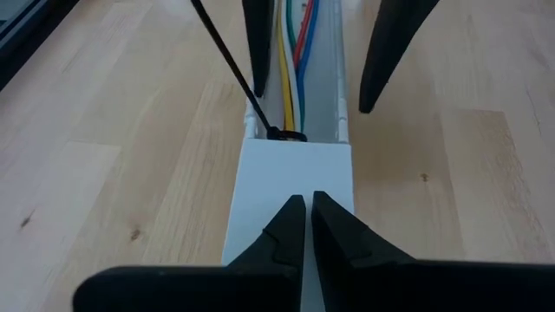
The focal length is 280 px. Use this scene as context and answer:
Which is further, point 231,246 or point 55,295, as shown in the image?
point 55,295

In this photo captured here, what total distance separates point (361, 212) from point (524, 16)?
0.783 feet

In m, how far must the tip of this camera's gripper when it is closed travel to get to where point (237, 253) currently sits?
0.031

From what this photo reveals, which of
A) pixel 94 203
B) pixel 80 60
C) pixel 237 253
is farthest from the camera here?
pixel 80 60

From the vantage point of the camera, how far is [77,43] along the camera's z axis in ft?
0.832

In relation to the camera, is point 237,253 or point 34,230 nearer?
point 237,253

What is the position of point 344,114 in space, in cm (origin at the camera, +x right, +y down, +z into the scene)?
(3.2, -2.2, 14.1)

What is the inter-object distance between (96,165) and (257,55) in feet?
0.435

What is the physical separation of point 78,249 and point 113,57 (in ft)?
0.542

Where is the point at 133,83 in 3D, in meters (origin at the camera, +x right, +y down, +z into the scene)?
(-0.117, -0.060, 0.223)

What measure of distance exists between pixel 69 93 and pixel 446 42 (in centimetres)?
30.7

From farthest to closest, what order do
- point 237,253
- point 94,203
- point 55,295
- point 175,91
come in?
point 175,91
point 94,203
point 55,295
point 237,253

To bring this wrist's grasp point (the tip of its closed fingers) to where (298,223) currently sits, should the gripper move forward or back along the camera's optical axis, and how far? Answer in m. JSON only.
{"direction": "back", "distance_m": 0.031}

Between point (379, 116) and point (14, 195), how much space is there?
0.243m

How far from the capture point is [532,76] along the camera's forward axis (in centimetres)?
20.5

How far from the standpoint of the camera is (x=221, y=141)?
0.622 ft

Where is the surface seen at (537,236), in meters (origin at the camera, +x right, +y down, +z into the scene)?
(0.137, 0.041, 0.148)

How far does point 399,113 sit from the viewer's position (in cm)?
19.5

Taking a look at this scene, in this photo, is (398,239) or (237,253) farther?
(398,239)

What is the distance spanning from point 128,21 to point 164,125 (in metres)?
0.144

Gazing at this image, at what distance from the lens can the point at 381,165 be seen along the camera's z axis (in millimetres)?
174

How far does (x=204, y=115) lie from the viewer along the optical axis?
202 millimetres

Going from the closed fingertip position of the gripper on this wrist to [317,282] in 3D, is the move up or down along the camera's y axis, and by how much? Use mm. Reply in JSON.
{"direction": "down", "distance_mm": 20}

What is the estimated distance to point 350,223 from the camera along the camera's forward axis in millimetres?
77

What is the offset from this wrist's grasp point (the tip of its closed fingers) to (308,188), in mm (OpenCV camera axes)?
(2, -7, 6)

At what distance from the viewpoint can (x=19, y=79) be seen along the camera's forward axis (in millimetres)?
233

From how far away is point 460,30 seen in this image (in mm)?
235
